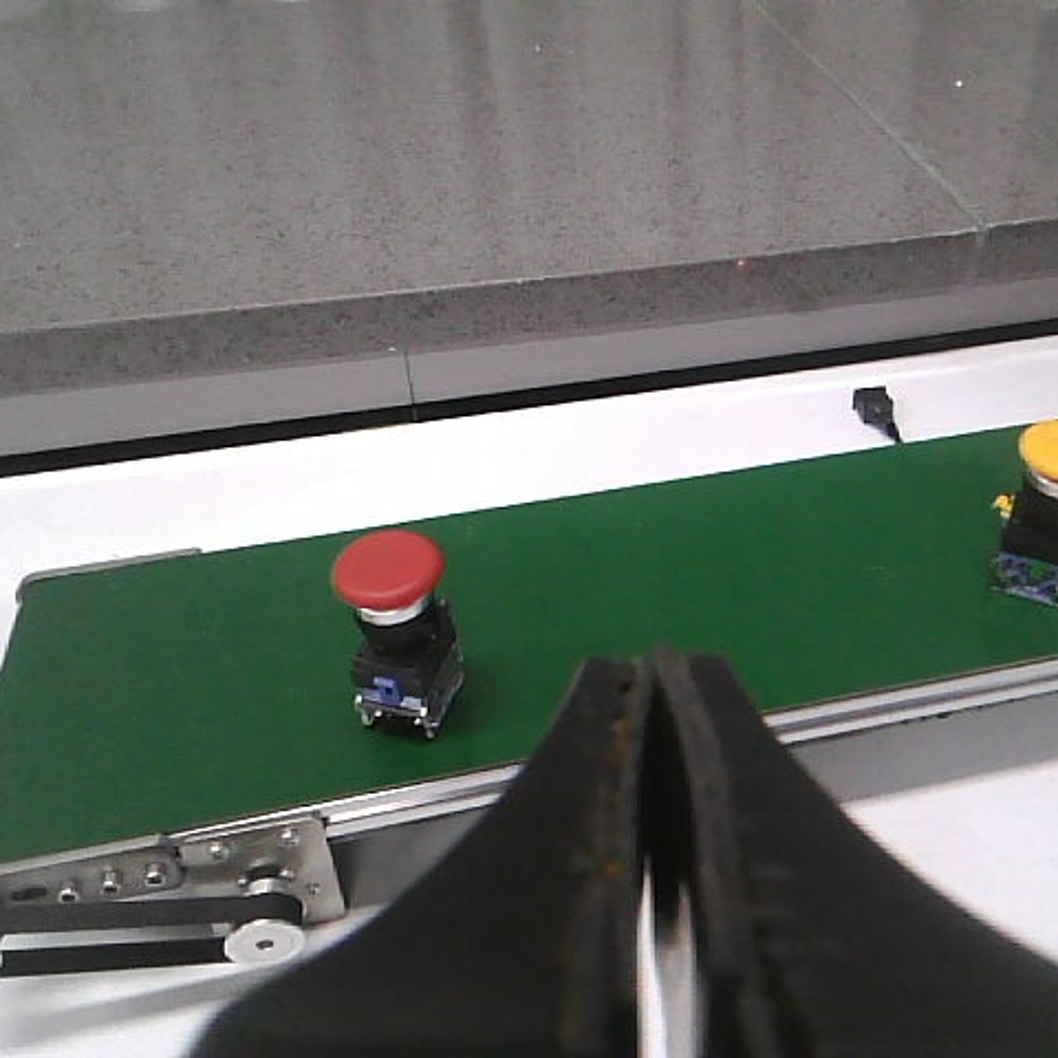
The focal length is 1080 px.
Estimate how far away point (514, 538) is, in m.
0.502
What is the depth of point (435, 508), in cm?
62.6
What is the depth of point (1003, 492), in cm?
52.1
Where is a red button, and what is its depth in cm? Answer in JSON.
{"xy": [391, 567], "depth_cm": 37.9}
